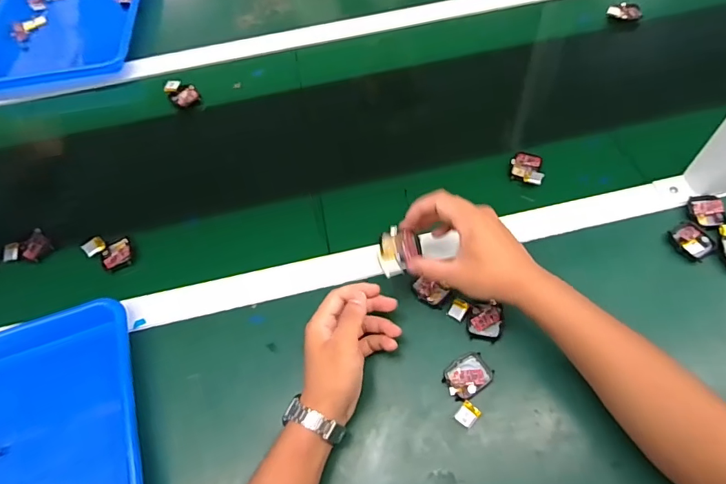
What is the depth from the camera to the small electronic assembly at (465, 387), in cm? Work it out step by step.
Opposite edges: (469, 353), (469, 428)
True size across the line of sight ≈ 7.6 cm
Size in the image = 428 - 353 = 75 px
Focal length ≈ 450 px
Depth = focal length * true size / size in the image = 450 * 7.6 / 75 = 45.6 cm
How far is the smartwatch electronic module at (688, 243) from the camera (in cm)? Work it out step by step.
Opposite edges: (677, 225), (706, 256)
True size across the line of sight ≈ 5.0 cm
Size in the image = sqrt((706 - 677)^2 + (256 - 225)^2) = 42 px
Depth = focal length * true size / size in the image = 450 * 5.0 / 42 = 53.6 cm
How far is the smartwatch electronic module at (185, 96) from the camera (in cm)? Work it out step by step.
Opposite edges: (165, 93), (200, 94)
True size across the line of sight ≈ 5.4 cm
Size in the image = sqrt((200 - 165)^2 + (94 - 93)^2) = 35 px
Depth = focal length * true size / size in the image = 450 * 5.4 / 35 = 69.4 cm
